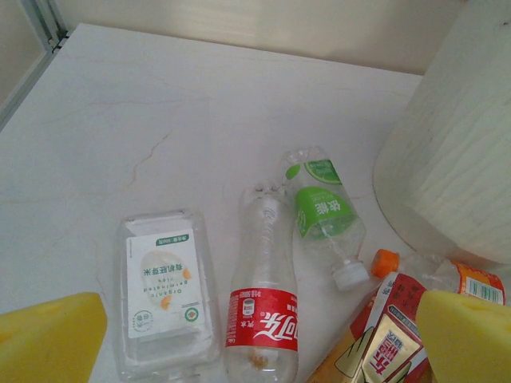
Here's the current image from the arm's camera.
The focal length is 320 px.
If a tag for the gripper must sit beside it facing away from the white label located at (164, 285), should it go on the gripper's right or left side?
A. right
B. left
A
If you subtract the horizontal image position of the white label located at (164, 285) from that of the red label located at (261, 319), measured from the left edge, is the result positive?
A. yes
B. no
A
